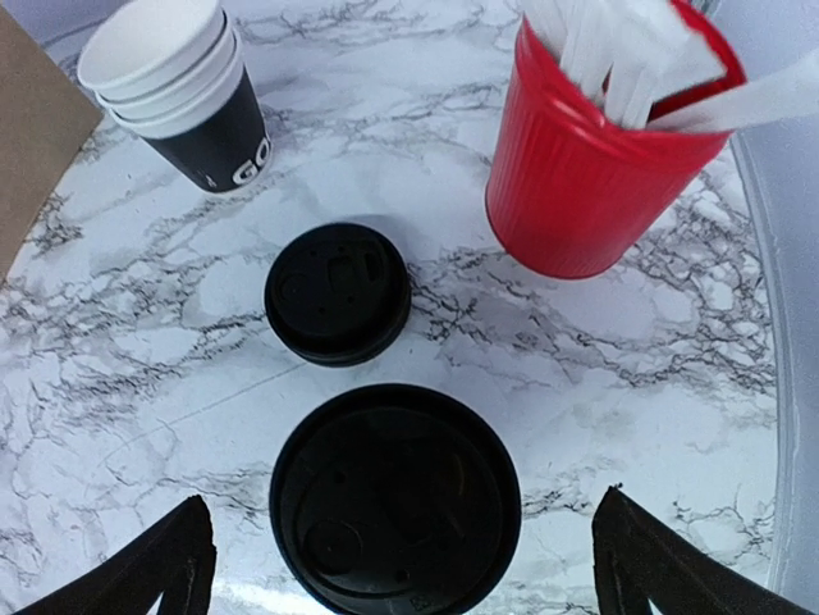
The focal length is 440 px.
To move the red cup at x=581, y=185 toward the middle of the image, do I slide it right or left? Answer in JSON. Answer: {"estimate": "left"}
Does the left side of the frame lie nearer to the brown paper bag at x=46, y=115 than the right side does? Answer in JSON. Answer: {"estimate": "yes"}
